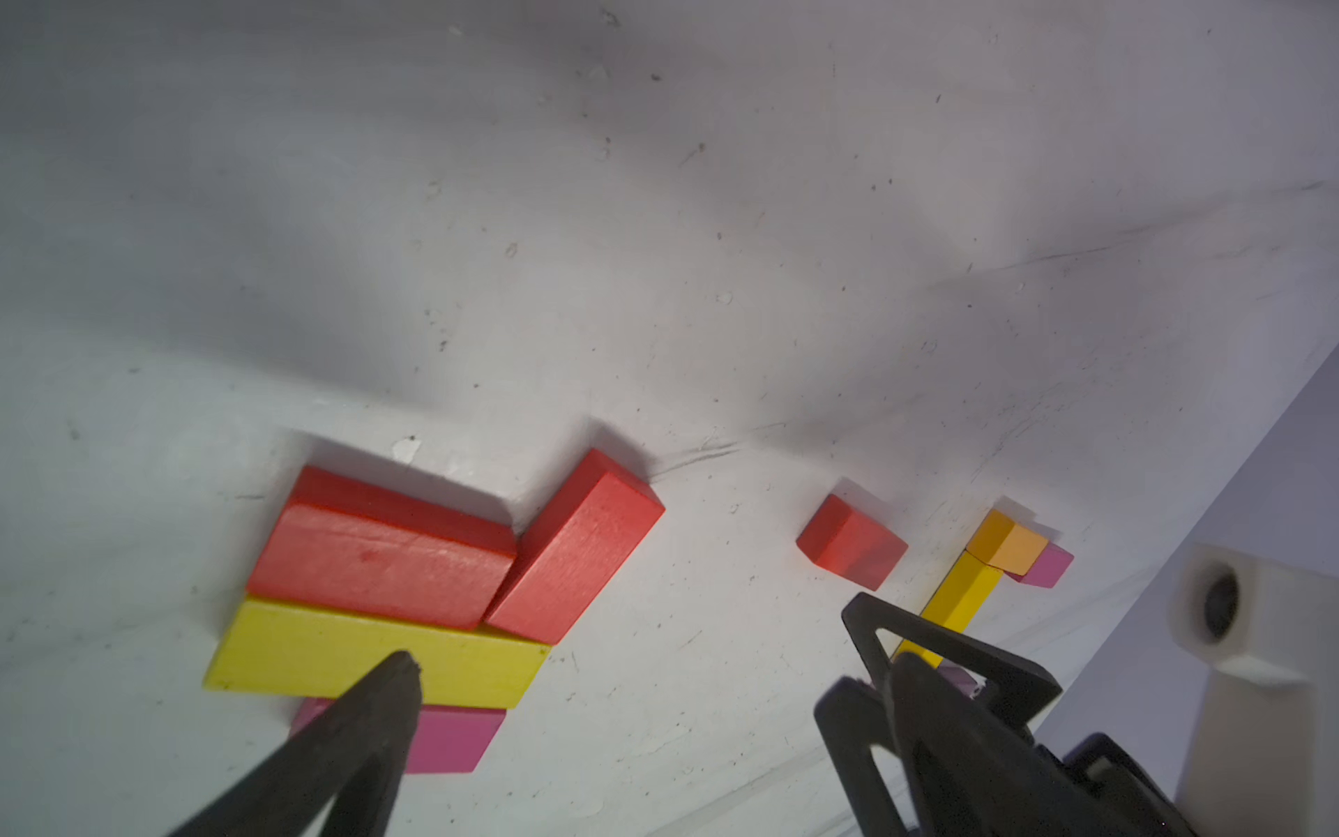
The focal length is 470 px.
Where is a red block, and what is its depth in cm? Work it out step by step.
Location: (602, 513)
Opposite edges: (508, 631), (632, 474)
Apparent size = sqrt((632 - 508)**2 + (631 - 474)**2) = 200 px
Physical size ~ 6.3 cm
Depth = focal length * physical size / apparent size = 470 * 6.3 / 200 = 14.8 cm
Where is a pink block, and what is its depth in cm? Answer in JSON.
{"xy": [1053, 562], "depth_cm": 33.2}
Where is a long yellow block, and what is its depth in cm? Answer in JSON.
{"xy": [290, 649], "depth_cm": 12.6}
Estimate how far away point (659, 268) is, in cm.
14.2
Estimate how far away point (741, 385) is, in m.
0.172
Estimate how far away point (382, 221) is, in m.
0.109
